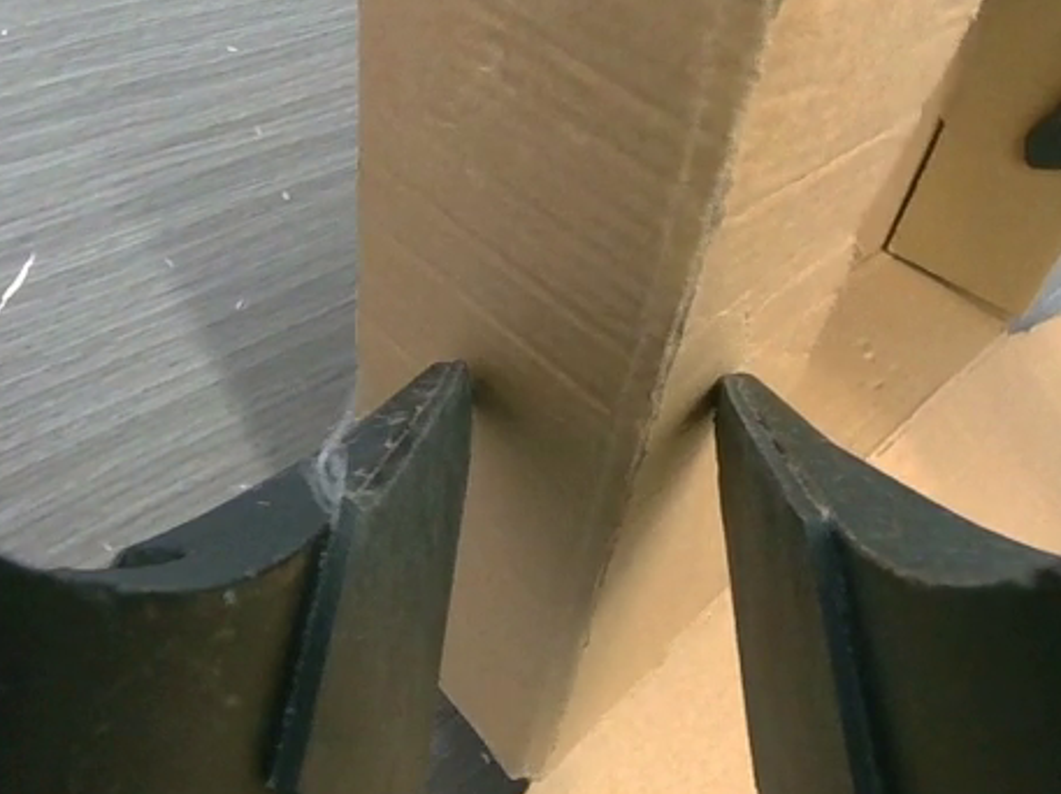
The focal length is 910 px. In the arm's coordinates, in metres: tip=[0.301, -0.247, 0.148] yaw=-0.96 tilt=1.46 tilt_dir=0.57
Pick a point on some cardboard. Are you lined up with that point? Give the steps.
Cardboard: at (718, 40)
Where the gripper would land, going straight down: (584, 378)
Offset right in the image ≈ -0.009 m, ignoring height (the point only appears right of the landing spot because of the viewpoint)
Offset up in the image ≈ 0.008 m
Image right, in the arm's axes = (cos(yaw), sin(yaw)) = (cos(-0.96), sin(-0.96)) = (0.574, -0.819)
Image up, in the arm's axes = (-sin(yaw), cos(yaw)) = (0.819, 0.574)
Move = offset right * image right + offset up * image up = -0.009 * (0.574, -0.819) + 0.008 * (0.819, 0.574) = (0.001, 0.012) m
Target = tip + move = (0.301, -0.247) + (0.001, 0.012) = (0.302, -0.235) m
Length of the move = sqrt(0.001^2 + 0.012^2) = 0.012 m
Lined up (within 0.02 m)? 0.012 < 0.02, so yes
